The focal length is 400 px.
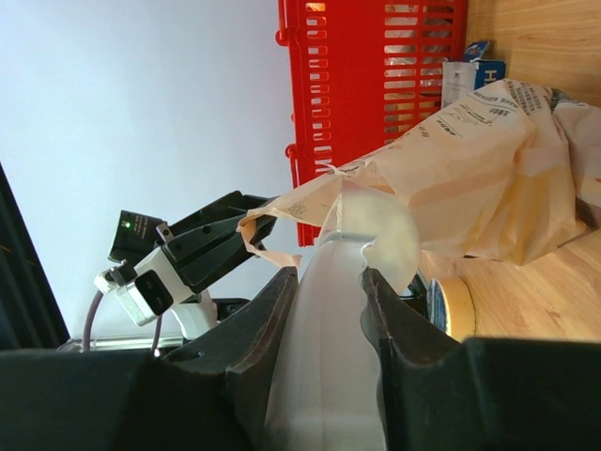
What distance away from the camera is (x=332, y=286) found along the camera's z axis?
4.92 inches

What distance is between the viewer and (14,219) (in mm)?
2337

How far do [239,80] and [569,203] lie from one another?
775 millimetres

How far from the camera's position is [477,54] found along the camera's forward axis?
44.3cm

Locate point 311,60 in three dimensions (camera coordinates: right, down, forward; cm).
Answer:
(1.4, -21.2, 51.7)

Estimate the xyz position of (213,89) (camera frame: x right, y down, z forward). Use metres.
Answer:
(-0.192, -0.301, 0.906)

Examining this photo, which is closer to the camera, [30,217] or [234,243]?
[234,243]

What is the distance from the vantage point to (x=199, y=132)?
94.4 centimetres

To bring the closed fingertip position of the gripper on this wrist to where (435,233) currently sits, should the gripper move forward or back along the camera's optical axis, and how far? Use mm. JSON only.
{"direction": "forward", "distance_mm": 105}

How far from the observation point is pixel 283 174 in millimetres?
988

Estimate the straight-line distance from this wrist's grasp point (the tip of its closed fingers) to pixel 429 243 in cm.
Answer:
13.6

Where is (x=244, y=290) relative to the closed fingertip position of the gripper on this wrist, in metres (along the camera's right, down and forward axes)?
(-0.156, 0.162, 0.972)

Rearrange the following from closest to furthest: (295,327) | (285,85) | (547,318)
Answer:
(295,327) → (547,318) → (285,85)

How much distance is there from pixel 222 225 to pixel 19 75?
2.573ft

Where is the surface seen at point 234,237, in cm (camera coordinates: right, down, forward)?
(-6.5, 1.2, 40.7)

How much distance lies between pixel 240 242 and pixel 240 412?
34.8 centimetres

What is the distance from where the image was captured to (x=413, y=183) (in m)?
0.25

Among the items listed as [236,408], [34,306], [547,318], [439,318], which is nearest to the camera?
[236,408]

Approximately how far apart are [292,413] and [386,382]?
22 mm

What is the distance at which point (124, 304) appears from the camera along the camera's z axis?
38.6 centimetres

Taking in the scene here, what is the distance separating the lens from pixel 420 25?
1.667 ft

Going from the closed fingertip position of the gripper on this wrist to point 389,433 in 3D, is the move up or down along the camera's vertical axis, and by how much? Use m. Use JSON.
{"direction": "down", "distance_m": 0.023}

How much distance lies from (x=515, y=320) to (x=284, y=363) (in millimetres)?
422

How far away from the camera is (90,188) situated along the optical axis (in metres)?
1.00

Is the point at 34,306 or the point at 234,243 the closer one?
the point at 234,243

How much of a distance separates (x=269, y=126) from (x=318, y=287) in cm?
85.6

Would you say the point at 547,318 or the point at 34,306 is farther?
the point at 34,306
